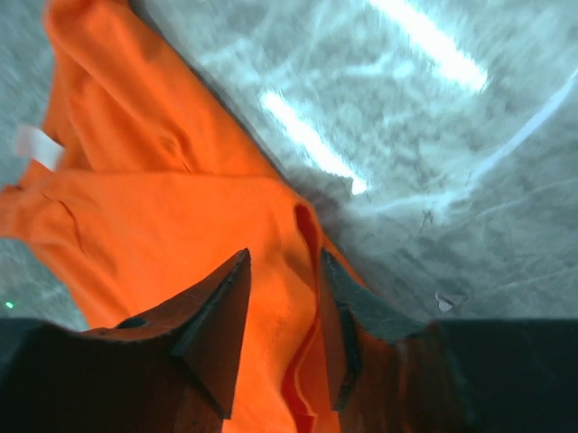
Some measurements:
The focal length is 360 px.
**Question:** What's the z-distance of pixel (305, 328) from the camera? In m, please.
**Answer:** 0.164

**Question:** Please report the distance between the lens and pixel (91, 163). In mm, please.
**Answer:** 202

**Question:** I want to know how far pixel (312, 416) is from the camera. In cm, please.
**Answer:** 16.6

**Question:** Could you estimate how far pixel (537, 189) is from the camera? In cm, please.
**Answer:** 11.8

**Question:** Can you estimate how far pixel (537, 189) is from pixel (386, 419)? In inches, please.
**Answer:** 4.0

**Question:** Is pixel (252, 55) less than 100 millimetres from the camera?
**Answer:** No.

